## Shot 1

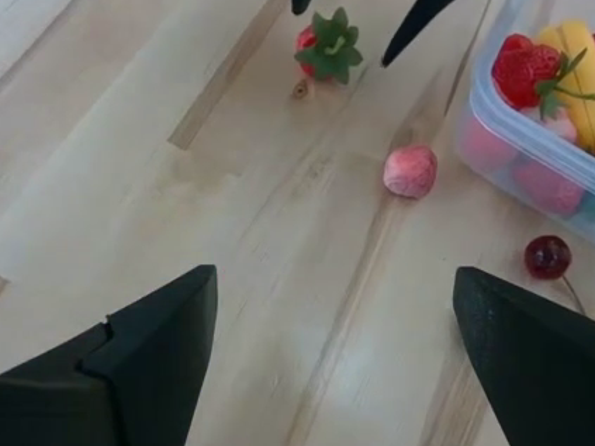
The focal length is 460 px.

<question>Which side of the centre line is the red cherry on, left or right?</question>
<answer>right</answer>
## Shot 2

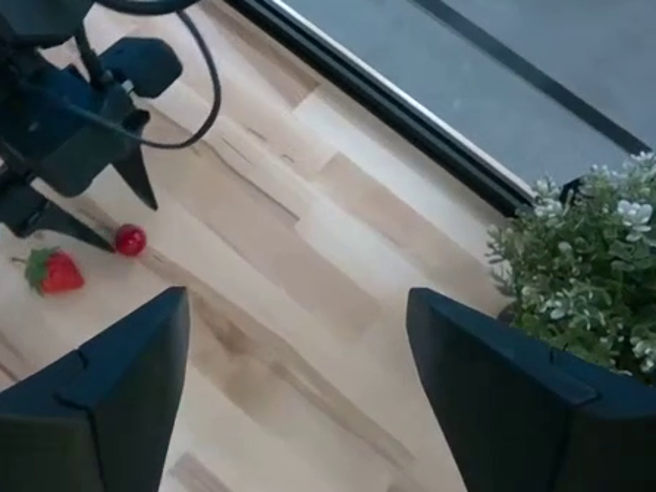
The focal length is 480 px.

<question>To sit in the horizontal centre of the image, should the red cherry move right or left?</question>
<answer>right</answer>
